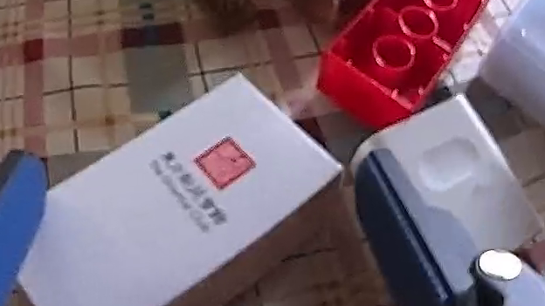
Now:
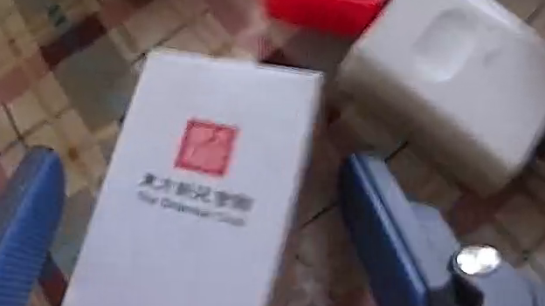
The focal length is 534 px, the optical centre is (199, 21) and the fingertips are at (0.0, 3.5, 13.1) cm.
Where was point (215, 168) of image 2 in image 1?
[221, 181]
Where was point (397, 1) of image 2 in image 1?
[426, 113]
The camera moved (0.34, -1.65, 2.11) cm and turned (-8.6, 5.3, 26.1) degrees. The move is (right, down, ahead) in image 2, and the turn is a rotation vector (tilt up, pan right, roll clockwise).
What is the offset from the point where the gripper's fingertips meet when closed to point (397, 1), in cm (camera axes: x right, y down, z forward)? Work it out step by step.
In image 1: (426, 113)
Lens distortion: large, but it mostly cancels out here
Without the rotation = (426, 113) rotated by (8.6, -5.3, -26.1) degrees = (370, -61)
Disparity in y = -61 - 1 = -62 px
Pixels from centre = -61 - 21 = -82 px
Depth = (focal length * move down - pixels from centre * move ahead) / disparity = (534 * (-1.65) - (-82) * 2.11) / (-62) = (-881.1 - (-173.02)) / (-62) = -708.08 / (-62) = 11.4 cm
Right of the camera ≈ 4.5 cm
Down from the camera ≈ -0.5 cm
From the fingertips = (right, down, depth) - fingertips = (4.5, -0.5, 11.4) - (0.0, 3.5, 13.1) = (4.5, -4.0, -1.7) cm
Would closing now pinch that exact spot? no
